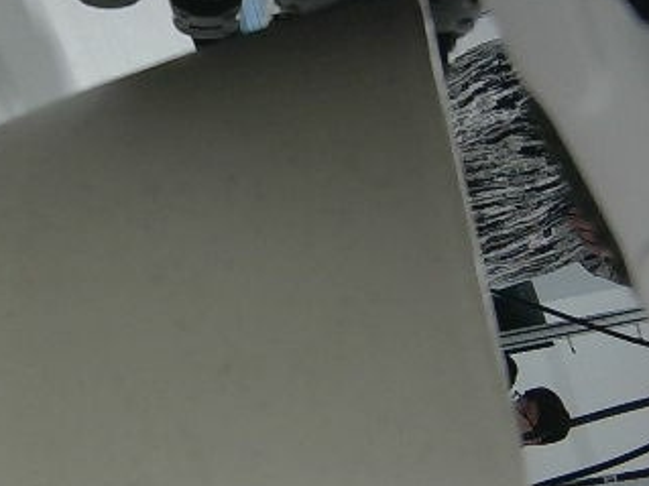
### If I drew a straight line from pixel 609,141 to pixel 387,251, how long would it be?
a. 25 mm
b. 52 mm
a. 25 mm

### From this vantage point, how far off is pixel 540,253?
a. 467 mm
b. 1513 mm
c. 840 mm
b. 1513 mm

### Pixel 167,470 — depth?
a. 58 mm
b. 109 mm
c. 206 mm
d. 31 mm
b. 109 mm

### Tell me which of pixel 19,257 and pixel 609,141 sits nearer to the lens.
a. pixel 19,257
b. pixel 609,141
b. pixel 609,141

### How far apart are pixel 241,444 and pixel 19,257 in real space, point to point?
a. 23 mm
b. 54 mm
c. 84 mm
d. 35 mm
d. 35 mm

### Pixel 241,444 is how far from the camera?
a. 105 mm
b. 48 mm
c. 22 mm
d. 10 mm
a. 105 mm

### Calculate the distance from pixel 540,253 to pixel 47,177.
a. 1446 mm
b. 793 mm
a. 1446 mm

